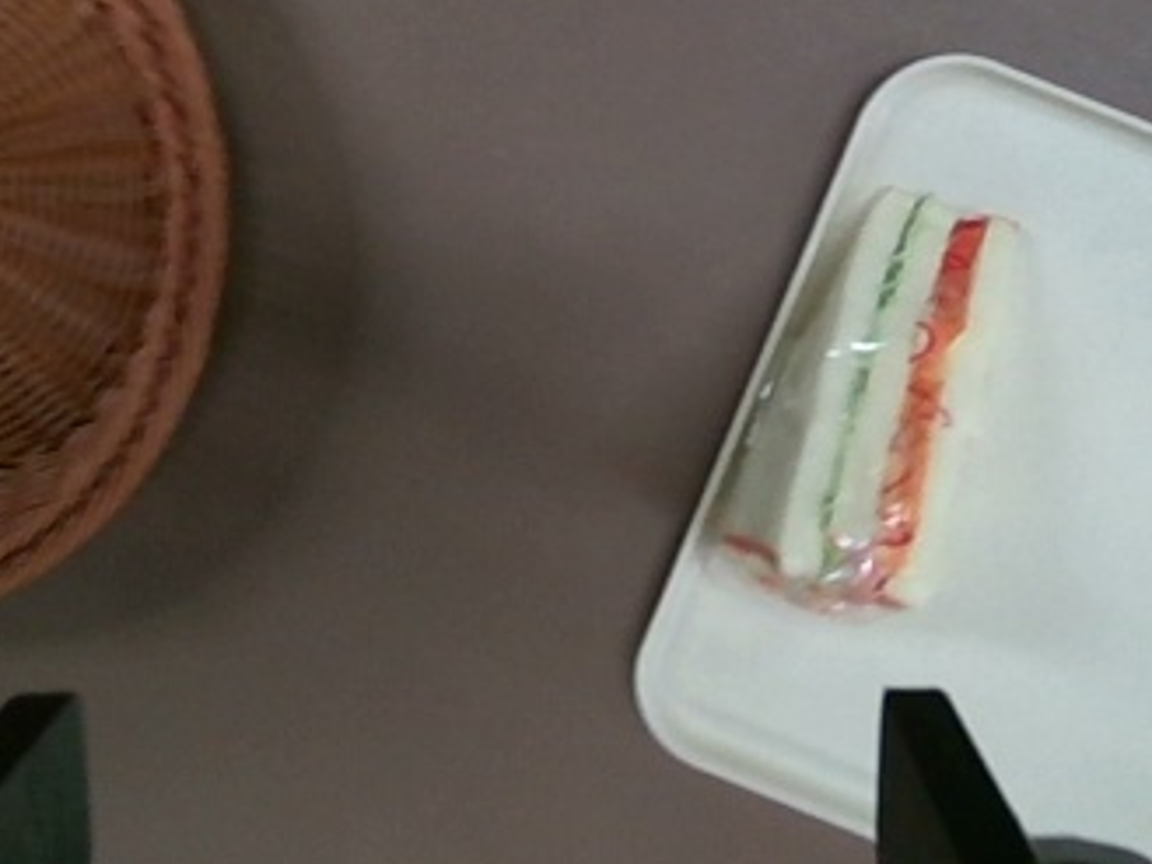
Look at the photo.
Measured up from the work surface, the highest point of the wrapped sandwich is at 1.7 centimeters.
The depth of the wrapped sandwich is 46.1 centimeters.
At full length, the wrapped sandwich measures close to 14.8 centimeters.
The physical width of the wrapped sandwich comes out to 7.0 centimeters.
